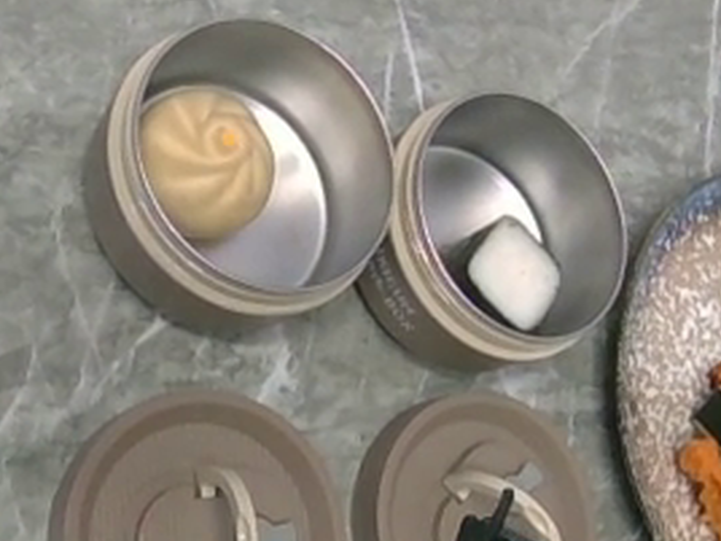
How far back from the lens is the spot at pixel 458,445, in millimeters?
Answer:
~458 mm
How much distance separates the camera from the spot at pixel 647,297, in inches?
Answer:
~21.4 in
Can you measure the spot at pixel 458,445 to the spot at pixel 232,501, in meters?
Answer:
~0.126 m
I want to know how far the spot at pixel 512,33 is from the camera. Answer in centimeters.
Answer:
~56.6 cm
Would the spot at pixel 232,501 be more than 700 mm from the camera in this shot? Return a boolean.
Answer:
false
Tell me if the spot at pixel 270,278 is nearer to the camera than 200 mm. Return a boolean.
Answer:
false
